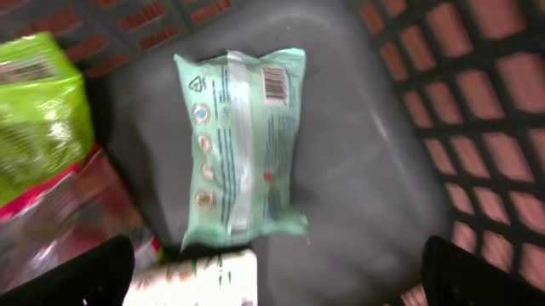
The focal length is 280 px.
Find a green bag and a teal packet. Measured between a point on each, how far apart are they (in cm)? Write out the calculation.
Green bag: at (46, 127), depth ≈ 14.9 cm
Teal packet: at (241, 88), depth ≈ 16.5 cm
Offset in the image plane ≈ 10.7 cm
Depth offset = 16.5 - 14.9 = 1.6 cm
Total distance = √(offset in the image plane² + depth offset²) = √(10.7² + 1.6²) = 10.8 cm
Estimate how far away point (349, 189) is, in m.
0.205
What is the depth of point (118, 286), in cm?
8.7
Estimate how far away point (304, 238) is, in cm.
20.5
